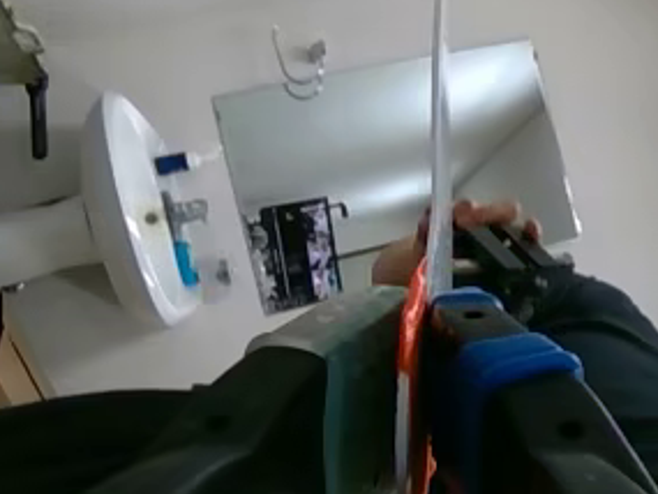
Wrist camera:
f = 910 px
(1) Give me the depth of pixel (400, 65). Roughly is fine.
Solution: Approximately 2.5 m
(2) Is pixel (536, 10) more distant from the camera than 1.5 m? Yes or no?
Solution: Yes
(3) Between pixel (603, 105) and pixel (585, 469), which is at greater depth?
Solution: Pixel (603, 105)
